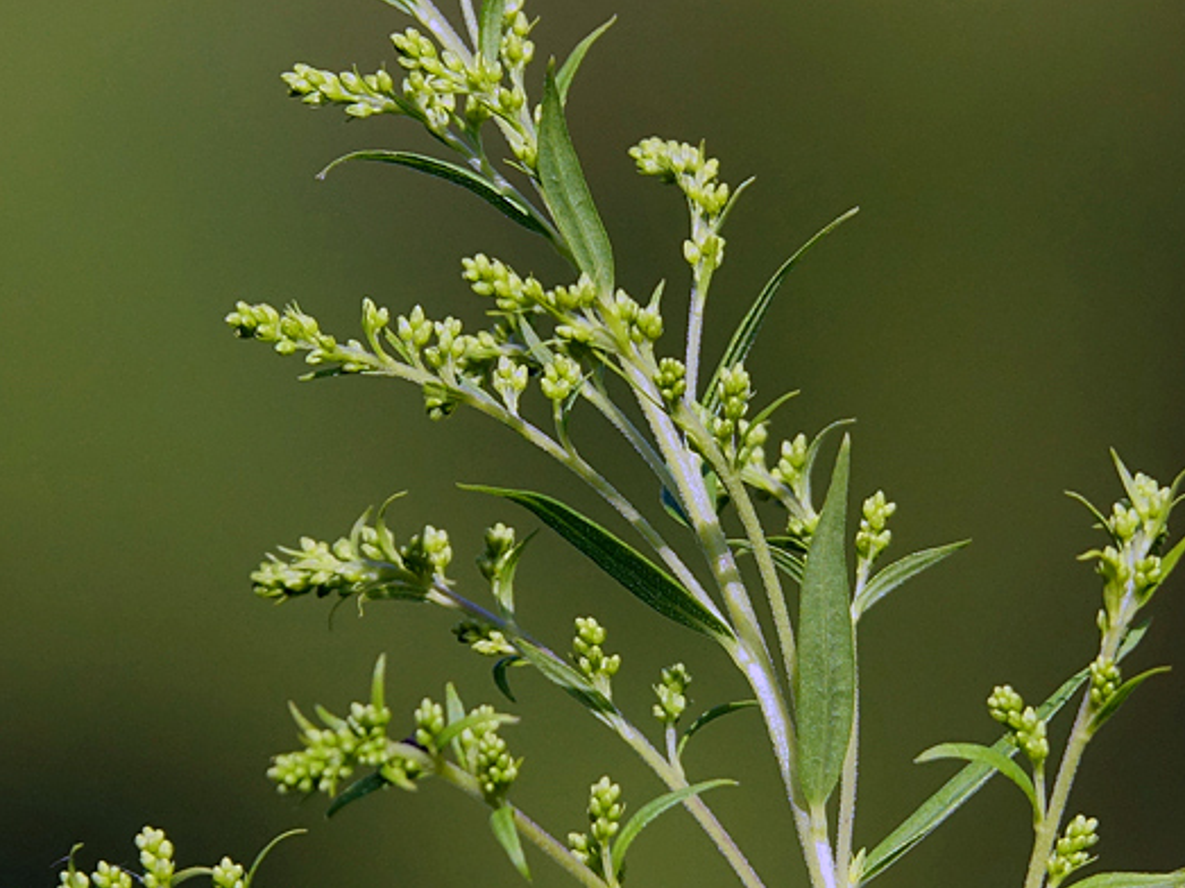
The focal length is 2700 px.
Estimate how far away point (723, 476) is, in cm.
22.6
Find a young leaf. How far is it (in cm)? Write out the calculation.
Location: (823, 651)
Edges: (814, 807), (839, 445)
Apparent span = sqrt((839 - 814)^2 + (807 - 445)^2) = 363 px
Real span: about 3.0 cm
Depth = focal length * real span / apparent span = 2700 * 3.0 / 363 = 22.3 cm
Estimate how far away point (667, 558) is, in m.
0.230
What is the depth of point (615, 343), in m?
0.220
